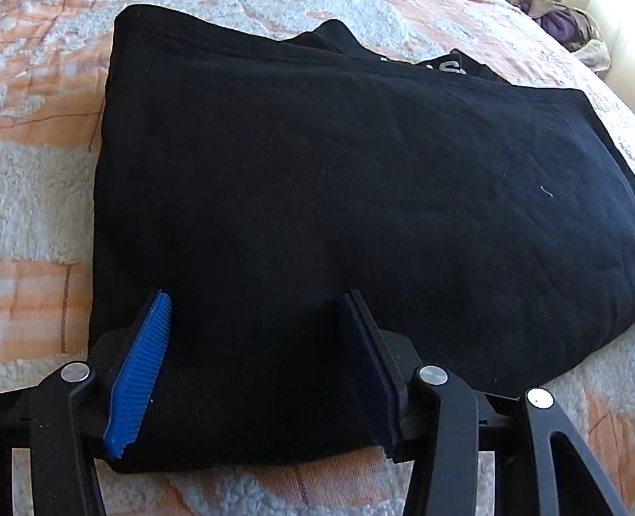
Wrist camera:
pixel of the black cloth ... 345,198
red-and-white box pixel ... not found
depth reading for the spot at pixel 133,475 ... 4in
